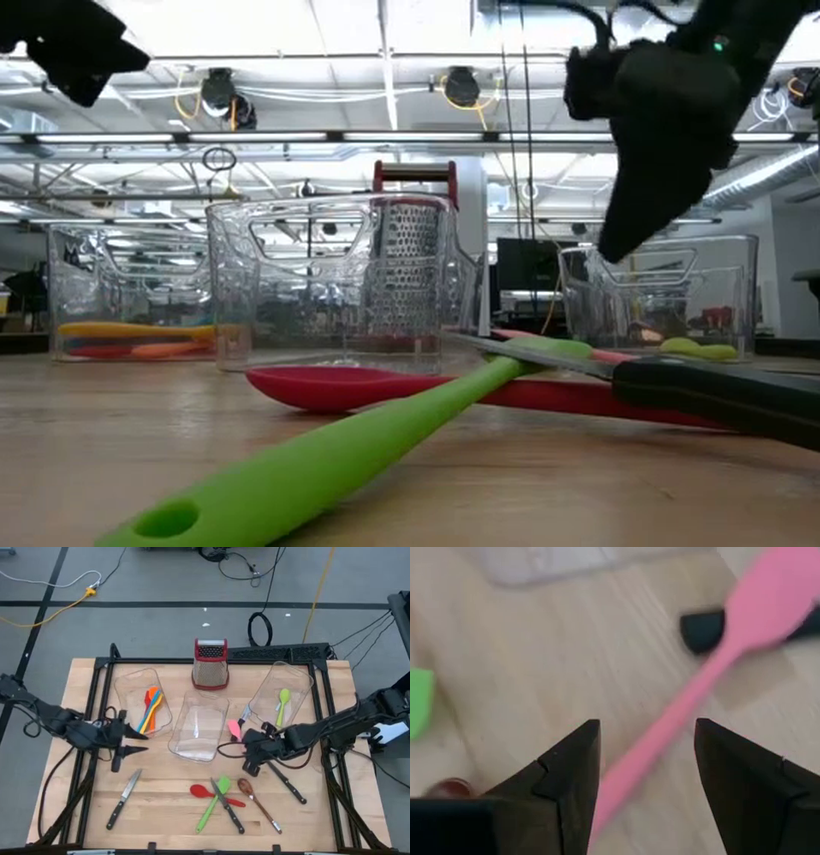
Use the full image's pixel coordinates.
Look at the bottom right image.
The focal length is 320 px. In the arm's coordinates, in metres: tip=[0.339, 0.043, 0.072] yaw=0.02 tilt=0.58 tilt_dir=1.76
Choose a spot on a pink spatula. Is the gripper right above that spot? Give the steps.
Pink spatula: at (734, 644)
Spot straight below the gripper: (647, 736)
Gap right in the picture ≈ 0.049 m
Gap up in the picture ≈ 0.050 m
Picture right, in the arm's axes = (cos(yaw), sin(yaw)) = (cos(0.02), sin(0.02)) = (1.000, 0.020)
Picture up, in the arm's axes = (-sin(yaw), cos(yaw)) = (-0.020, 1.000)
Move = gap right × picture right + gap up × picture up = 0.049 × (1.000, 0.020) + 0.050 × (-0.020, 1.000) = (0.048, 0.051) m
New position = tip + move = (0.339, 0.043) + (0.048, 0.051) = (0.387, 0.094) m
Distance to move = √(0.048² + 0.051²) = 0.070 m
Lined up (within 0.02 m)? 0.070 ≥ 0.02, so no
